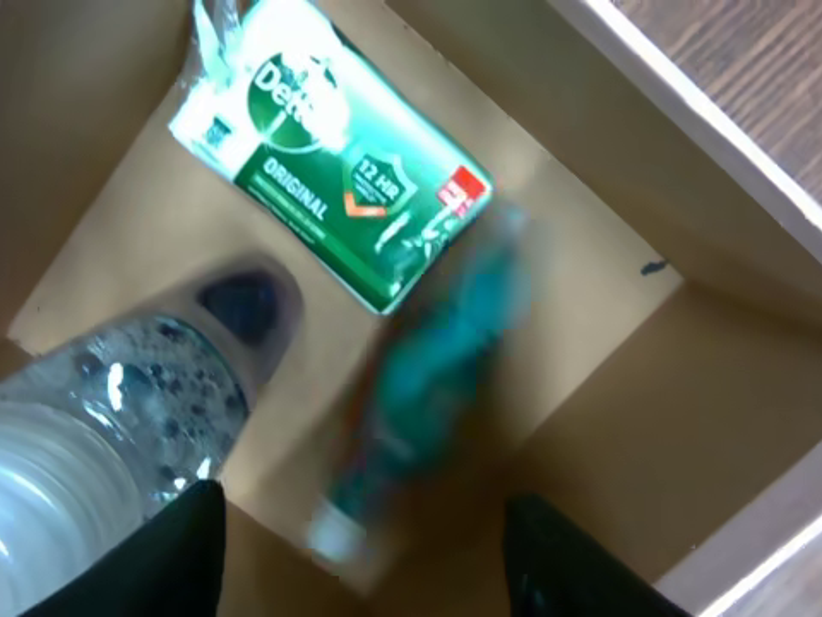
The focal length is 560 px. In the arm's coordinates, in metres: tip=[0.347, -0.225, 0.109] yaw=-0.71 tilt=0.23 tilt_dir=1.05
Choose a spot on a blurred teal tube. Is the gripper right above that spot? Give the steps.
Blurred teal tube: at (437, 371)
Spot straight below the gripper: (380, 331)
Offset right in the picture ~ 0.021 m
Offset up in the picture ~ -0.016 m
Picture right, in the arm's axes = (cos(yaw), sin(yaw)) = (cos(-0.71), sin(-0.71)) = (0.758, -0.652)
Picture up, in the arm's axes = (-sin(yaw), cos(yaw)) = (0.652, 0.758)
Move = offset right * picture right + offset up * picture up = 0.021 * (0.758, -0.652) + (-0.016) * (0.652, 0.758) = (0.005, -0.026) m
New position = tip + move = (0.347, -0.225) + (0.005, -0.026) = (0.352, -0.251) m
Length of the move = sqrt(0.005**2 + (-0.026)**2) = 0.026 m
Lined up (within 0.02 m)? 0.026 >= 0.02, so no
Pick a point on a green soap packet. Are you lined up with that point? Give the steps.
Green soap packet: at (324, 155)
Spot straight below the gripper: (380, 331)
Offset right in the picture ~ -0.017 m
Offset up in the picture ~ 0.062 m
Picture right, in the arm's axes = (cos(yaw), sin(yaw)) = (cos(-0.71), sin(-0.71)) = (0.758, -0.652)
Picture up, in the arm's axes = (-sin(yaw), cos(yaw)) = (0.652, 0.758)
Move = offset right * picture right + offset up * picture up = -0.017 * (0.758, -0.652) + 0.062 * (0.652, 0.758) = (0.028, 0.058) m
New position = tip + move = (0.347, -0.225) + (0.028, 0.058) = (0.375, -0.167) m
Length of the move = sqrt(0.028**2 + 0.058**2) = 0.064 m
Lined up (within 0.02 m)? 0.064 >= 0.02, so no
